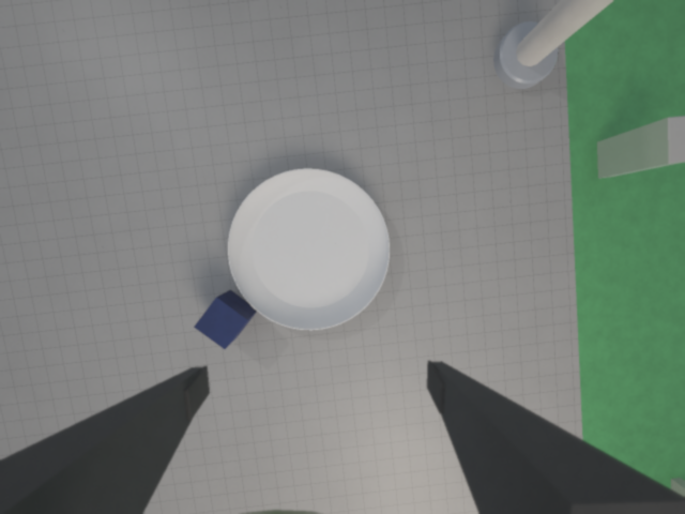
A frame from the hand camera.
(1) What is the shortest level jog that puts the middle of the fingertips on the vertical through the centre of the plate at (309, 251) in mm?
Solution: 50
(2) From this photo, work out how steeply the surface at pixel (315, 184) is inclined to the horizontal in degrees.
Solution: 27
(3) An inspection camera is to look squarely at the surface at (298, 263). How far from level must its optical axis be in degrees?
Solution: 90
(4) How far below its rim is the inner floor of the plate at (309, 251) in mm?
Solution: 23
